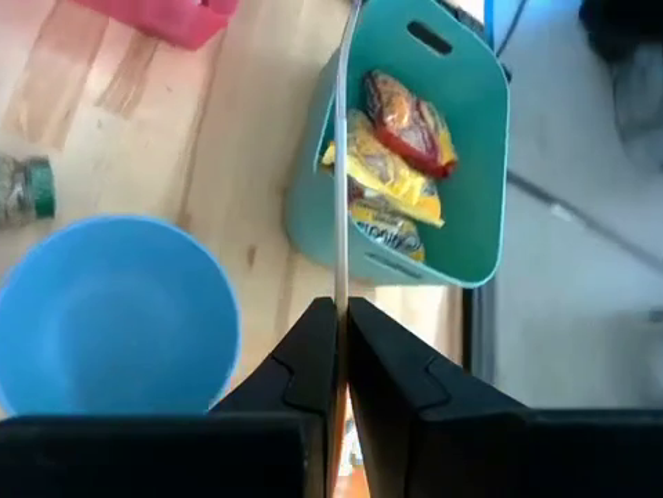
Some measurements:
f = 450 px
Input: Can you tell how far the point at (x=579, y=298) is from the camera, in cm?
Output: 231.2
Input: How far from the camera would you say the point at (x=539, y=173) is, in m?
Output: 2.357
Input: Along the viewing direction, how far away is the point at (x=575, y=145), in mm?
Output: 2641
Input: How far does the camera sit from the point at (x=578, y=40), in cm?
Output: 299.3
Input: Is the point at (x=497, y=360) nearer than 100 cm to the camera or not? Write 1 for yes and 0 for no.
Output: 0
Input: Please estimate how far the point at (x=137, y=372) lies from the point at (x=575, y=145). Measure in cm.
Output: 286.2
